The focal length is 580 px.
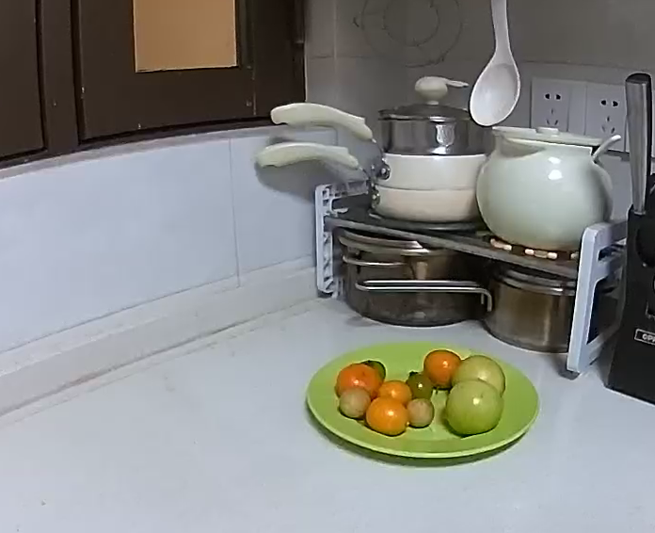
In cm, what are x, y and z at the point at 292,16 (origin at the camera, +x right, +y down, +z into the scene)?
(-5.5, -38.7, 83.2)

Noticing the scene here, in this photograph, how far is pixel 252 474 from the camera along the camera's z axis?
44.5 cm

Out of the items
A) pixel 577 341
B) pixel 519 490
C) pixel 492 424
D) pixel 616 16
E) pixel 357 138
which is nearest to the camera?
pixel 519 490

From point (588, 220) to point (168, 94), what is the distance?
1.751 feet

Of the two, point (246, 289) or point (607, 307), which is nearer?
point (607, 307)

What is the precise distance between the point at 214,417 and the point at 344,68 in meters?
0.54

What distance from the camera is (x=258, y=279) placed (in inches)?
31.08

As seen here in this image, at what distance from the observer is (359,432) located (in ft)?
1.56

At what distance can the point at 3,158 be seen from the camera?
1.937 feet

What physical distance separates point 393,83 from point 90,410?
597 millimetres

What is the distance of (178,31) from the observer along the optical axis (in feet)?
2.39

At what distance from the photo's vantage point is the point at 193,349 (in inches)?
27.24

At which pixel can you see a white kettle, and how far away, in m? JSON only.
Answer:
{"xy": [544, 195], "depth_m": 0.574}

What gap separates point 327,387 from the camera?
0.55 metres

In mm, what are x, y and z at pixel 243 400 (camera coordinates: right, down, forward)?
(-85, 133, 567)

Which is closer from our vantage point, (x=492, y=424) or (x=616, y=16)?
(x=492, y=424)

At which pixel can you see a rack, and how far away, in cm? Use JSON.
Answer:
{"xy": [450, 244], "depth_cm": 66.6}

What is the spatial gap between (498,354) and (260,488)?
13.85 inches

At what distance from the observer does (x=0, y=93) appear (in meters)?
0.57

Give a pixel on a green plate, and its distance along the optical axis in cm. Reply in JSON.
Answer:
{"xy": [487, 445], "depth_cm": 44.1}
